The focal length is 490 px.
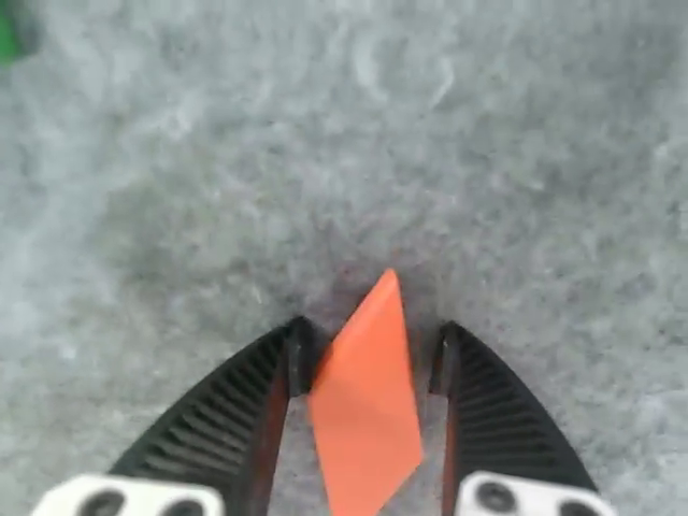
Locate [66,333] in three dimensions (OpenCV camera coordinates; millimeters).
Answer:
(-58, 17, 104)

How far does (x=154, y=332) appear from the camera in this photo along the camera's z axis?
0.346 ft

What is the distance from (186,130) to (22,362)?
0.206ft

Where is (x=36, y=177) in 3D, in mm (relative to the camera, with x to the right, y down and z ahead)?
(-57, -14, 93)

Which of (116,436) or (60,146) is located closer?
(60,146)

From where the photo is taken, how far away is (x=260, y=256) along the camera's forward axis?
0.101 meters

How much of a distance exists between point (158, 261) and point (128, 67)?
37mm

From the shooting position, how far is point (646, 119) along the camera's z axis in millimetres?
98

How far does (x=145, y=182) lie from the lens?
0.095 m

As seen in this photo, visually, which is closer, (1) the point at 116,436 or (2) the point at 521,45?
(2) the point at 521,45

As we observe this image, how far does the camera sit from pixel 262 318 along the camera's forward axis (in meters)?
0.106

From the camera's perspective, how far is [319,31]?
0.088m

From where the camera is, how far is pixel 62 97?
0.290ft

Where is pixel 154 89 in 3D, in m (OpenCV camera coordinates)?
(-0.033, -0.030, 0.089)

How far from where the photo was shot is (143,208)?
96 millimetres

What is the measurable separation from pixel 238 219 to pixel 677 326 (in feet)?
0.340

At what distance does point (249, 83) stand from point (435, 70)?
0.035 m

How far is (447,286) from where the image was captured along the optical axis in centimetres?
10.7

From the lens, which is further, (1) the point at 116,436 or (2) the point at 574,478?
(1) the point at 116,436

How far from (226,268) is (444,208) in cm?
4.7

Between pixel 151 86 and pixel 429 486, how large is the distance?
11.3 cm
